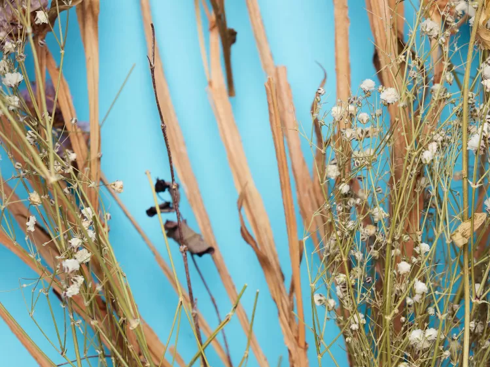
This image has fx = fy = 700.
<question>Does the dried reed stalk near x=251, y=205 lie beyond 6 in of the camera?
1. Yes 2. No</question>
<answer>1</answer>
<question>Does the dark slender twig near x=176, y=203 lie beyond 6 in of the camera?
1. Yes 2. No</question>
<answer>1</answer>
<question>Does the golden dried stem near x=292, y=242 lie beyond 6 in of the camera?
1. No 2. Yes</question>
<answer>2</answer>
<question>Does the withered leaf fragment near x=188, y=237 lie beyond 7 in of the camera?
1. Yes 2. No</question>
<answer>1</answer>
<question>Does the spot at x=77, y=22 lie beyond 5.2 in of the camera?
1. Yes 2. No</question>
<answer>1</answer>
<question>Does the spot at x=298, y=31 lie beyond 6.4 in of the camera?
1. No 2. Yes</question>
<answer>2</answer>
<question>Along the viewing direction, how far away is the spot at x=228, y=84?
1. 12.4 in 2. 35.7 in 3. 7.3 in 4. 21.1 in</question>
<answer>1</answer>
